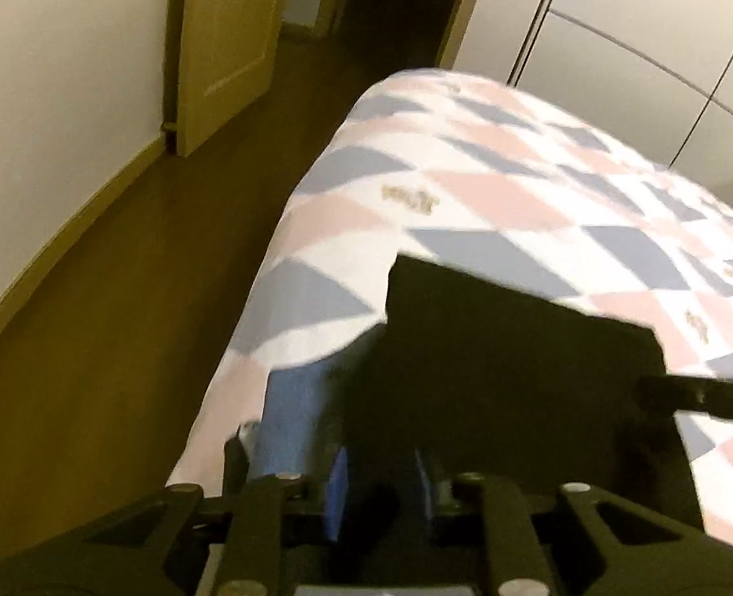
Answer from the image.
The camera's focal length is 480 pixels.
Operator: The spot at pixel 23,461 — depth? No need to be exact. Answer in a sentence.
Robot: In camera coordinates, the spot at pixel 23,461 has a depth of 33 inches.
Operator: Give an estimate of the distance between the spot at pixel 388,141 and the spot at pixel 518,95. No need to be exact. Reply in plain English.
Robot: Straight-line distance, the spot at pixel 388,141 to the spot at pixel 518,95: 25 inches.
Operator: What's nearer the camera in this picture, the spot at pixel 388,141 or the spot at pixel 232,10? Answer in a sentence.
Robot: Of the spot at pixel 388,141 and the spot at pixel 232,10, the one in front from the camera's view is the spot at pixel 388,141.
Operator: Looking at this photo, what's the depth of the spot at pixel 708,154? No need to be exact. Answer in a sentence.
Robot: The spot at pixel 708,154 appears at a camera distance of 77 inches.
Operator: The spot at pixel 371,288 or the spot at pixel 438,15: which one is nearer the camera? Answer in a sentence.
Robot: Measured from the camera, the closer of the spot at pixel 371,288 and the spot at pixel 438,15 is the spot at pixel 371,288.
